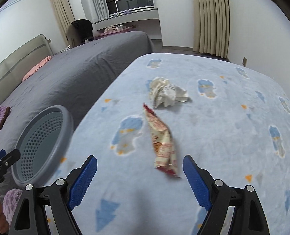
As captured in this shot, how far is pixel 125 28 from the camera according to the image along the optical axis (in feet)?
6.122

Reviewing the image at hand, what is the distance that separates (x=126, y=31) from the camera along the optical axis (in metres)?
1.897

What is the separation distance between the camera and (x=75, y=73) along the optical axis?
49.8cm

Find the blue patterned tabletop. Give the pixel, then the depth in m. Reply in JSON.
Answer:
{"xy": [229, 131], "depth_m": 0.192}

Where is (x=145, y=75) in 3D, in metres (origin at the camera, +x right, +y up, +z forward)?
(0.003, 0.129, 0.358)

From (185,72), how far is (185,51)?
1709 millimetres

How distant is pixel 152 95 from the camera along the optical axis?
24.8 cm

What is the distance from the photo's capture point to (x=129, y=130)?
225 millimetres

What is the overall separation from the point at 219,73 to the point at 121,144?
36.7 centimetres

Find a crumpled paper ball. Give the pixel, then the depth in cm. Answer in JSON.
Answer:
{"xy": [166, 91], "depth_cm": 22.7}

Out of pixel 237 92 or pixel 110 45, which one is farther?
pixel 110 45

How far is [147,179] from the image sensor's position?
0.526 ft

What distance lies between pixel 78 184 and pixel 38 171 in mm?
194

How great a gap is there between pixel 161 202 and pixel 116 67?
764 mm

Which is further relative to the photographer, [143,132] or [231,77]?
[231,77]

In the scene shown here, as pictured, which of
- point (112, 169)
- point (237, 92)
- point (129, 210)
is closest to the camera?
point (129, 210)

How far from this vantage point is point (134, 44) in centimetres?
86.0

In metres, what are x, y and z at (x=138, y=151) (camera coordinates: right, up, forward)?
(-0.010, -0.055, 0.194)

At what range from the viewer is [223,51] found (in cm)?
133.0
